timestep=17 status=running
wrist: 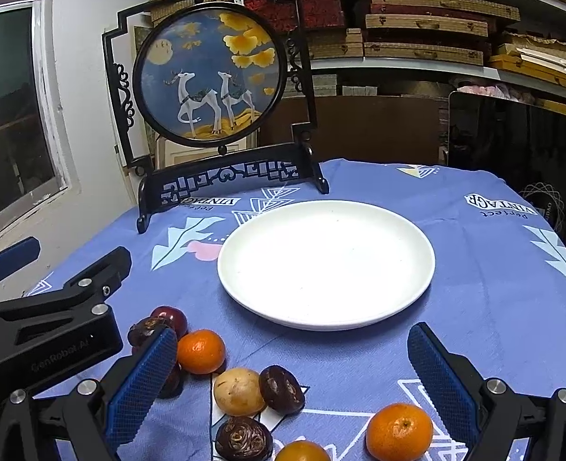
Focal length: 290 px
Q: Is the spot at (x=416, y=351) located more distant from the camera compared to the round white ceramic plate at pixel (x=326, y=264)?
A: no
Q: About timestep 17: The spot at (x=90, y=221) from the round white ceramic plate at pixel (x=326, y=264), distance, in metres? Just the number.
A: 1.370
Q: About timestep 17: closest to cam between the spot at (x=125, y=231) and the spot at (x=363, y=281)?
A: spot at (x=363, y=281)
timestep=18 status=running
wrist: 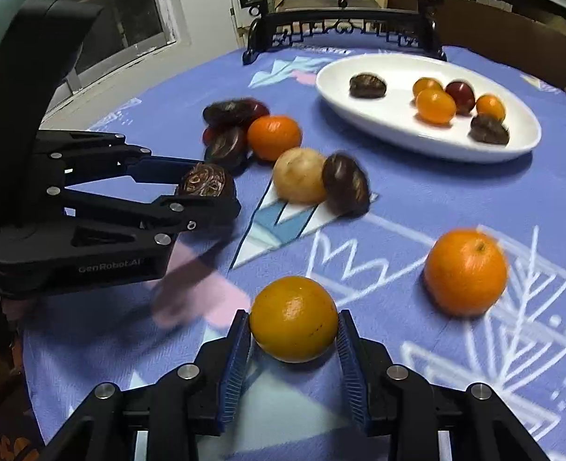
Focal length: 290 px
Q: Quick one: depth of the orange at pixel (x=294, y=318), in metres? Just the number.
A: 0.102
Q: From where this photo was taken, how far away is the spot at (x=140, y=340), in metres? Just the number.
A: 0.146
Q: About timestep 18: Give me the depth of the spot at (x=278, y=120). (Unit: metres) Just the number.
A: 0.222
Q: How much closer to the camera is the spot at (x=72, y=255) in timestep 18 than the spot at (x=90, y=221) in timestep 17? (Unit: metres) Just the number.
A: 1.156
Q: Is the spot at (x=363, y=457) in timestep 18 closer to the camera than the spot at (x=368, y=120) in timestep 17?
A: yes
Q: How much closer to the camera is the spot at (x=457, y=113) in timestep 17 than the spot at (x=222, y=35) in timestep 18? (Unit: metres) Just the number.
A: 0.344
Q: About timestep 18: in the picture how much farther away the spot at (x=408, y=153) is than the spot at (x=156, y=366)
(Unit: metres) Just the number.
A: 0.094
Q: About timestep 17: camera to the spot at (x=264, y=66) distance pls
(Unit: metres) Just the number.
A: 0.500
